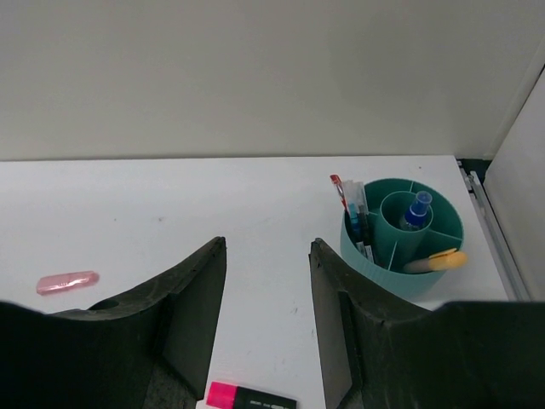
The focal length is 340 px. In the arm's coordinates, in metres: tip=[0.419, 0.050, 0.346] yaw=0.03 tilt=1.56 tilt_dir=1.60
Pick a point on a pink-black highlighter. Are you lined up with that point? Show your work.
Pink-black highlighter: pixel (224, 396)
Going straight down, the gripper lands at: (297, 390)
Gap right in the picture ≈ -0.085 m
Gap up in the picture ≈ -0.009 m
Picture right, in the arm's axes = (cos(yaw), sin(yaw)) = (cos(0.03), sin(0.03)) = (1.000, 0.030)
Picture up, in the arm's axes = (-sin(yaw), cos(yaw)) = (-0.030, 1.000)
Move = gap right × picture right + gap up × picture up = -0.085 × (1.000, 0.030) + (-0.009) × (-0.030, 1.000) = (-0.085, -0.012) m
Goal = tip + move = (0.419, 0.050) + (-0.085, -0.012) = (0.334, 0.038) m
Distance to move = √((-0.085)² + (-0.012)²) = 0.086 m
Lined up (within 0.02 m)? 0.086 ≥ 0.02, so no
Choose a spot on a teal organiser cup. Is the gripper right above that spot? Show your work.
Teal organiser cup: pixel (396, 246)
Going straight down, the gripper lands at: (297, 390)
Gap right in the picture ≈ 0.130 m
Gap up in the picture ≈ 0.141 m
Picture right, in the arm's axes = (cos(yaw), sin(yaw)) = (cos(0.03), sin(0.03)) = (1.000, 0.030)
Picture up, in the arm's axes = (-sin(yaw), cos(yaw)) = (-0.030, 1.000)
Move = gap right × picture right + gap up × picture up = 0.130 × (1.000, 0.030) + 0.141 × (-0.030, 1.000) = (0.126, 0.145) m
Goal = tip + move = (0.419, 0.050) + (0.126, 0.145) = (0.545, 0.195) m
Distance to move = √(0.126² + 0.145²) = 0.192 m
Lined up (within 0.02 m)? 0.192 ≥ 0.02, so no
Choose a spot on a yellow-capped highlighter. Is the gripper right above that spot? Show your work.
Yellow-capped highlighter: pixel (449, 259)
Going straight down, the gripper lands at: (297, 390)
Gap right in the picture ≈ 0.169 m
Gap up in the picture ≈ 0.098 m
Picture right, in the arm's axes = (cos(yaw), sin(yaw)) = (cos(0.03), sin(0.03)) = (1.000, 0.030)
Picture up, in the arm's axes = (-sin(yaw), cos(yaw)) = (-0.030, 1.000)
Move = gap right × picture right + gap up × picture up = 0.169 × (1.000, 0.030) + 0.098 × (-0.030, 1.000) = (0.166, 0.103) m
Goal = tip + move = (0.419, 0.050) + (0.166, 0.103) = (0.585, 0.153) m
Distance to move = √(0.166² + 0.103²) = 0.195 m
Lined up (within 0.02 m)? 0.195 ≥ 0.02, so no
